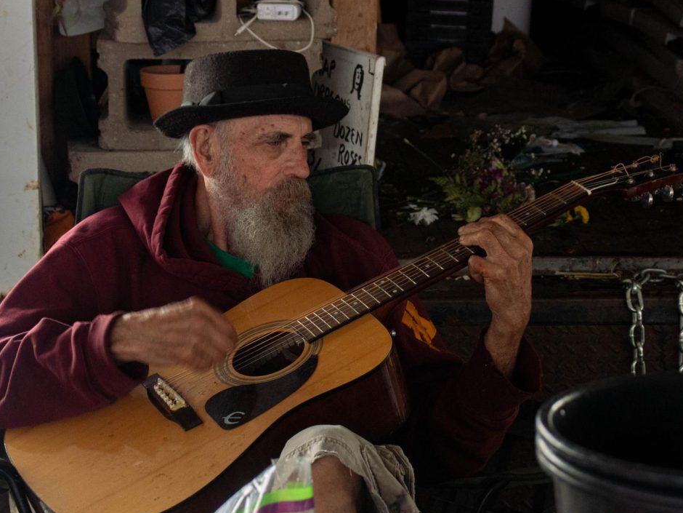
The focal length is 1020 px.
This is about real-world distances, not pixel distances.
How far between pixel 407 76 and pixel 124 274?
475 cm

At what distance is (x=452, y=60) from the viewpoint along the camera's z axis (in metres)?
7.99

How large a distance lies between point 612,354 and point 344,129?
1451mm

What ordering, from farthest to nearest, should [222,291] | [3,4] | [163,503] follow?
[3,4]
[222,291]
[163,503]

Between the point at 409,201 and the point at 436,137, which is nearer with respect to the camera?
the point at 409,201

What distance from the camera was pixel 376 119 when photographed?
13.6 feet

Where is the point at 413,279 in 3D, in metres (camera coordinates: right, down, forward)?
(0.19, 0.06, 2.71)

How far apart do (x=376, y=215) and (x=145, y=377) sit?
3.58 ft

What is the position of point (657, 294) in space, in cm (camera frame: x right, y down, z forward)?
(119, 14, 381)

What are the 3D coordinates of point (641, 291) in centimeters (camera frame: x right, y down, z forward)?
(112, 13, 379)

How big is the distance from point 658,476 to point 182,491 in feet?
4.43

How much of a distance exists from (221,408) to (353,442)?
1.42 feet

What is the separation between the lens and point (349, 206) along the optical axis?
3360 millimetres

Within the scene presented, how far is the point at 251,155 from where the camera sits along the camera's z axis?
9.75ft

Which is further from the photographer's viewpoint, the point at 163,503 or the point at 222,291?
the point at 222,291

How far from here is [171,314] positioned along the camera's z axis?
2427 millimetres

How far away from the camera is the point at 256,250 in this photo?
2.92 meters

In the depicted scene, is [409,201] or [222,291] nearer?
[222,291]

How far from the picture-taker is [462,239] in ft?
8.66

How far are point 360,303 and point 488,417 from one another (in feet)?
1.46

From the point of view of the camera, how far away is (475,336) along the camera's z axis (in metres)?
3.83

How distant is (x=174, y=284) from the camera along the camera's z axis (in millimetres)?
2836

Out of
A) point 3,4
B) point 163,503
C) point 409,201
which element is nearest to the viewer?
point 163,503
